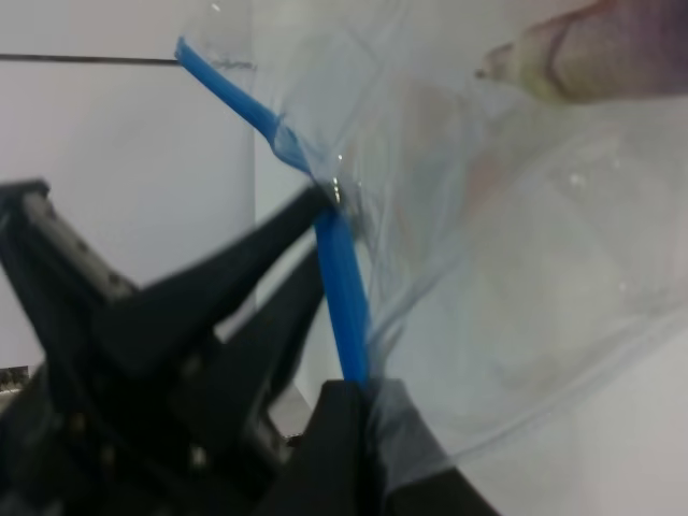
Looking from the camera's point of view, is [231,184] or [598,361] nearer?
[598,361]

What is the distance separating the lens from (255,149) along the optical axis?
814 mm

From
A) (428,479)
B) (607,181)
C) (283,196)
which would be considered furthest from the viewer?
(283,196)

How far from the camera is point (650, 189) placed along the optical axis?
9.63 inches

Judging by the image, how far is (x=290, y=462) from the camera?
89mm

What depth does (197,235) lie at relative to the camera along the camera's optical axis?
0.868 metres

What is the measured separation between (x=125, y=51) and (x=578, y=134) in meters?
0.647

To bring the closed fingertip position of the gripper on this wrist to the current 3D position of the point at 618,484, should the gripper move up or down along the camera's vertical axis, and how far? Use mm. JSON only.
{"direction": "down", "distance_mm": 65}

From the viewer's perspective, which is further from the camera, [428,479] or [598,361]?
[598,361]

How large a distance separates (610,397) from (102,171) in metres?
0.688

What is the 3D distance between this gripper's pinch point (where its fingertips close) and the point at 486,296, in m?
0.223

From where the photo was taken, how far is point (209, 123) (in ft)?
2.704

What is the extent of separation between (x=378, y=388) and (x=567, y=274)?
0.639 ft

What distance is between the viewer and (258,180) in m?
0.799

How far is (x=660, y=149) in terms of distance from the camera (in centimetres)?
23.8

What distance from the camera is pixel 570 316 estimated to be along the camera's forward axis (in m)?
0.286

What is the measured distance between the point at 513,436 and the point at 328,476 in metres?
0.273

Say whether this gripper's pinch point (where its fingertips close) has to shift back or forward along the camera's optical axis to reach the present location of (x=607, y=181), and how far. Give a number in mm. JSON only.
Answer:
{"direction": "forward", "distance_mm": 140}

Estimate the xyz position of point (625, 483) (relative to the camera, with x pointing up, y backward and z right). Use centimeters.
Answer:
(-9.3, -27.5, 11.6)

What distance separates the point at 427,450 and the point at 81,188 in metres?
0.792

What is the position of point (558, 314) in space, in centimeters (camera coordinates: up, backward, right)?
(-2.5, -29.1, 9.4)

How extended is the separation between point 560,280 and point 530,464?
104 mm

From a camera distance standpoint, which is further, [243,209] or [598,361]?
[243,209]

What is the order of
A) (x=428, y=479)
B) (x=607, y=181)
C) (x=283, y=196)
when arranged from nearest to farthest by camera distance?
(x=428, y=479), (x=607, y=181), (x=283, y=196)

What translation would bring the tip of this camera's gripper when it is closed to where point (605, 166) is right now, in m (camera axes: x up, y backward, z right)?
(0.066, -0.140, 0.100)

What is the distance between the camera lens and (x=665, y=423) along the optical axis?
9.88 inches

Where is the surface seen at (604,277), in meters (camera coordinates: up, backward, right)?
(-0.008, -0.268, 0.105)
